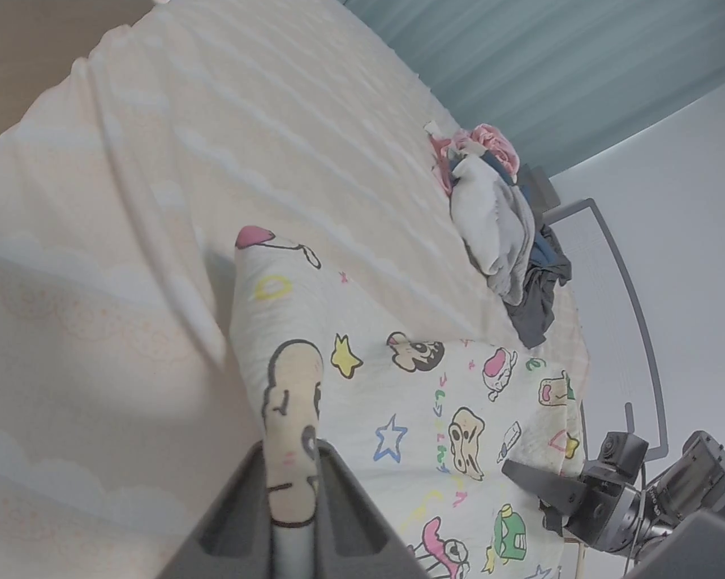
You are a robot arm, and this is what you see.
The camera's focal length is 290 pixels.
Give me the depth of the surface at 521,123. In cm, please.

The depth is 151.5 cm.

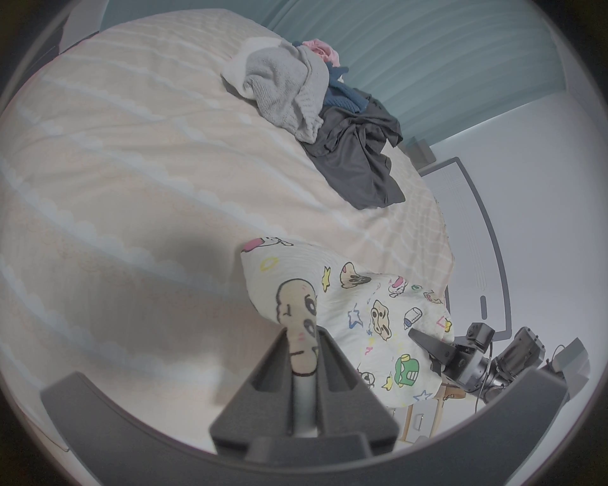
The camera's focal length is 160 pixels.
Give me the depth of the surface at 192,130. In cm, please.

The depth is 14.6 cm.

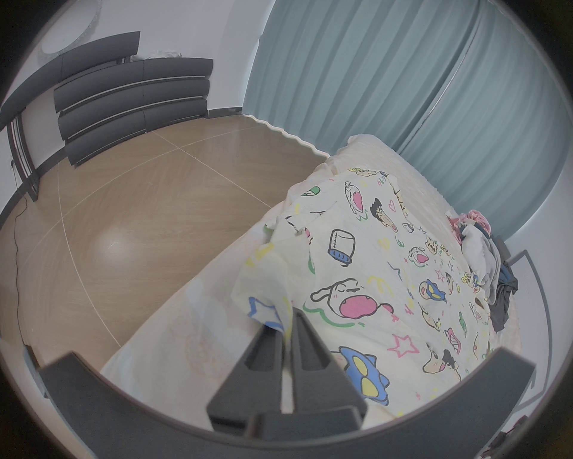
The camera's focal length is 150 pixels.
Give me the depth of the surface at 174,285. In cm, please.

The depth is 41.9 cm.

